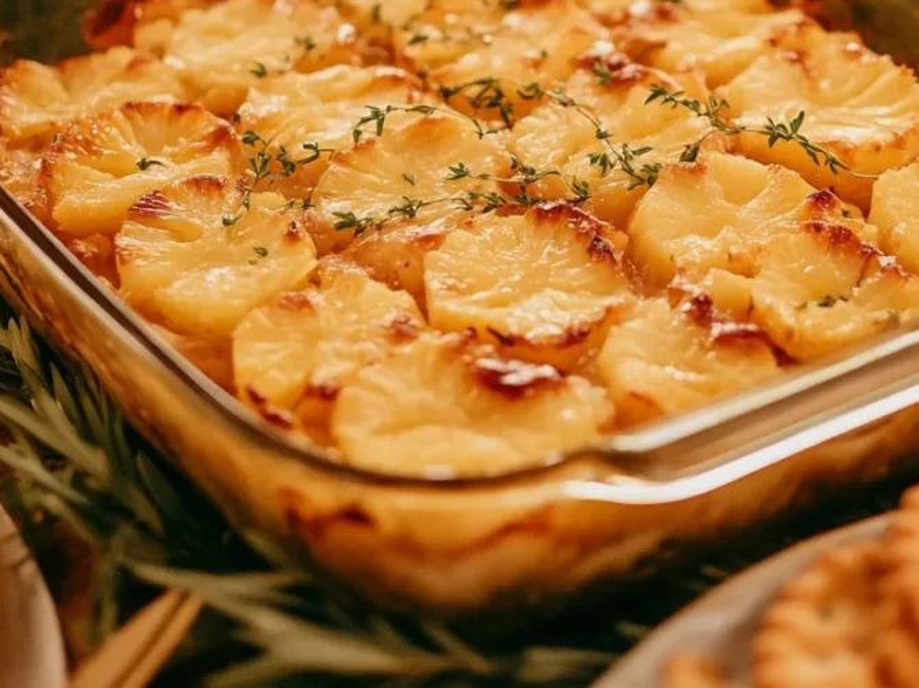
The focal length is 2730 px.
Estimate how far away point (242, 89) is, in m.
0.680
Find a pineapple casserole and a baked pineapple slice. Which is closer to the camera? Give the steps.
Pineapple casserole: at (497, 176), depth ≈ 64.1 cm
Baked pineapple slice: at (464, 410), depth ≈ 56.2 cm
Comparison: 56.2 < 64.1
Closer: baked pineapple slice
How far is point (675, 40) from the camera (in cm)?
68.6
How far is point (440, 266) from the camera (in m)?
0.599
